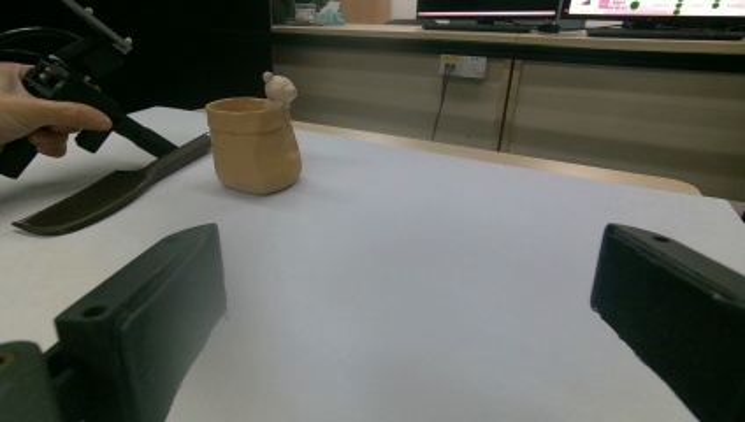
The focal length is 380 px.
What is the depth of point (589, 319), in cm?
22.3
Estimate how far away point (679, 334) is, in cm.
6.9
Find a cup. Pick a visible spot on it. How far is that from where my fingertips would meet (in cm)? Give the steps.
Where the fingertips would meet: pixel (402, 232), depth ≈ 11.2 cm
Cup: pixel (255, 146), depth ≈ 34.1 cm
Ahead = object depth - fingertip depth = 34.1 - 11.2 = 22.9 cm
Right of the fingertips ≈ -11.3 cm
Down from the fingertips ≈ -6.3 cm
Total distance = √(ahead² + right² + down²) = √(22.9² + (-11.3)² + (-6.3)²) = 26.3 cm
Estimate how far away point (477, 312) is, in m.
0.228
